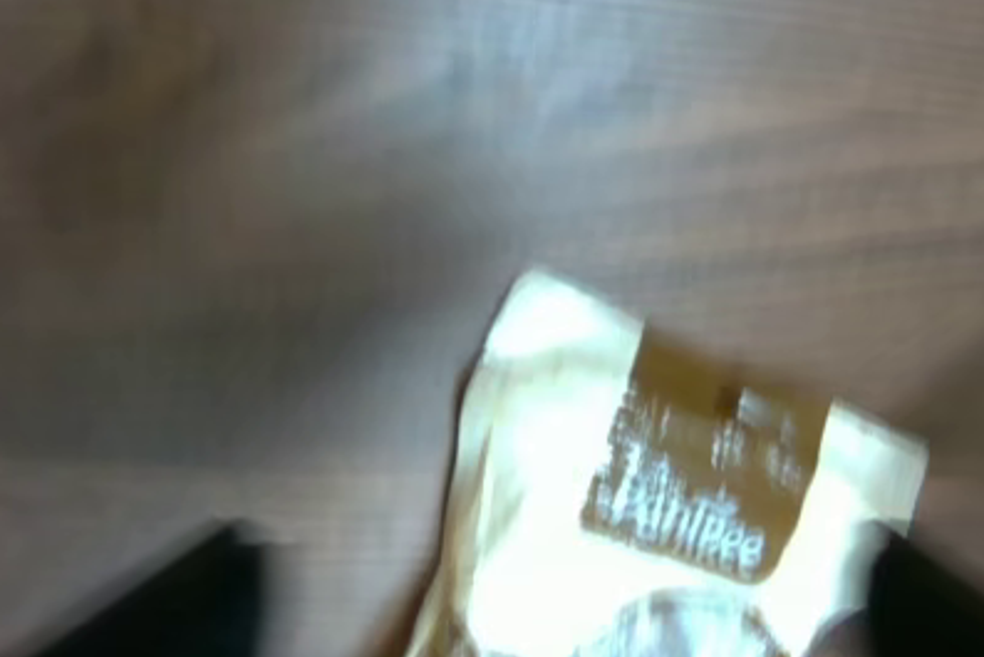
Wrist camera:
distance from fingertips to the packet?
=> approx. 157 mm
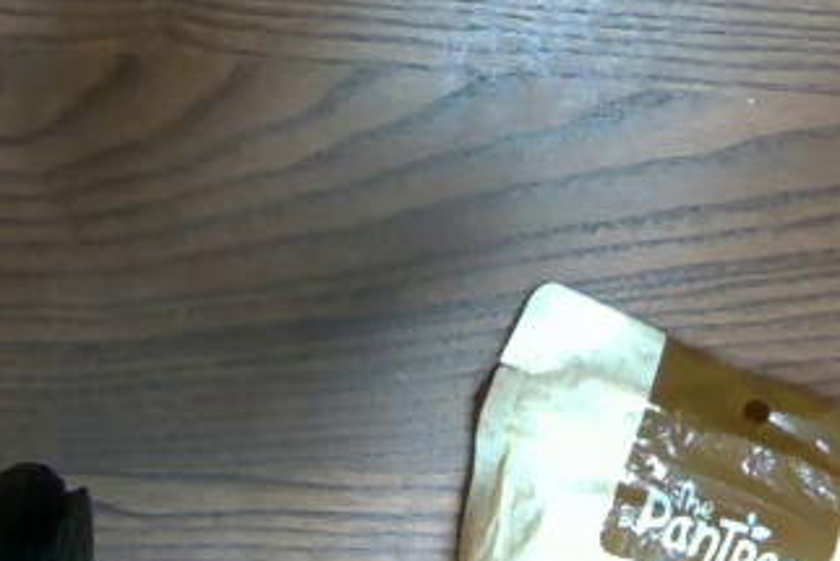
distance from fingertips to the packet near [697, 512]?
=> approx. 169 mm
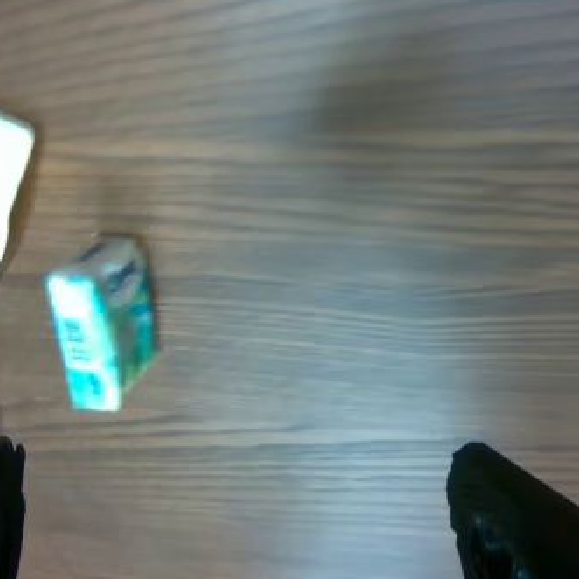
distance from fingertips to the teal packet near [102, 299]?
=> approx. 179 mm
